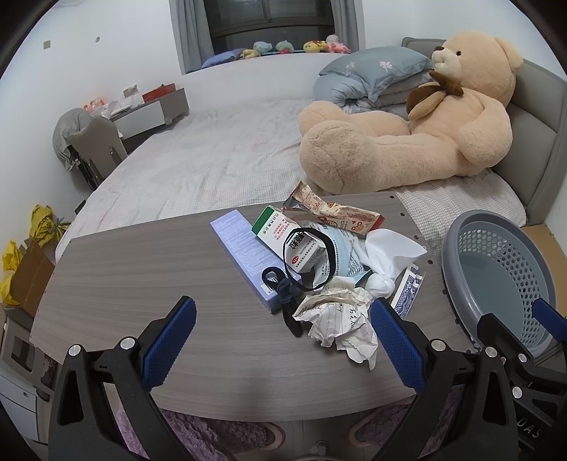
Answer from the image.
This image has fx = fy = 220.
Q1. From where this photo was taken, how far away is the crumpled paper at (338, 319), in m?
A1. 0.165 m or so.

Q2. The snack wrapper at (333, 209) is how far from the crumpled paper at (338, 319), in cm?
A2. Approximately 13.3 cm.

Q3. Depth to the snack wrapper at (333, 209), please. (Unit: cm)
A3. It's about 25.2 cm away.

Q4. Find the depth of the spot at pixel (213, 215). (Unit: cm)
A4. About 35.8 cm.

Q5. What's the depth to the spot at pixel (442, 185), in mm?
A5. Its depth is about 532 mm.

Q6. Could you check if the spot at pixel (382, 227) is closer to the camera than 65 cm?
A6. yes

